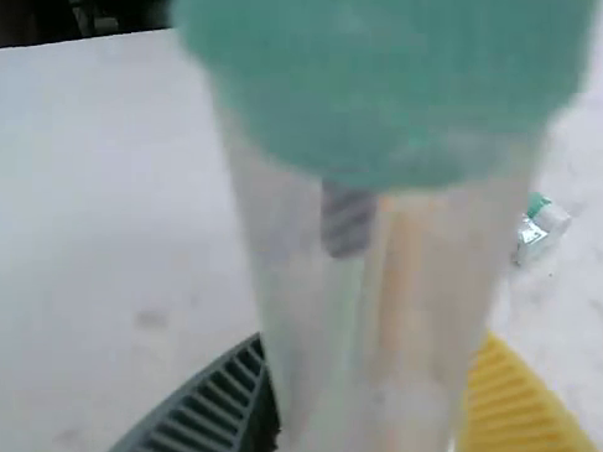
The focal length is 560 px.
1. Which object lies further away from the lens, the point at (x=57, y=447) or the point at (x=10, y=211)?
The point at (x=10, y=211).
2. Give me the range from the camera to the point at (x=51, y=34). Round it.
138 cm.
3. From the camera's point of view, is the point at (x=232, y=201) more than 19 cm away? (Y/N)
Y.
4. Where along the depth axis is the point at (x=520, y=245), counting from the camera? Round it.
27 cm.
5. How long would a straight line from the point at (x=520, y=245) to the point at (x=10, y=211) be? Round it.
28 cm.
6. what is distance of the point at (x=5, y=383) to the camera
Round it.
25 cm.
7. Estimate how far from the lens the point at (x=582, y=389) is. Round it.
22 cm.
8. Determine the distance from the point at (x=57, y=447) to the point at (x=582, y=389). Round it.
21 cm.
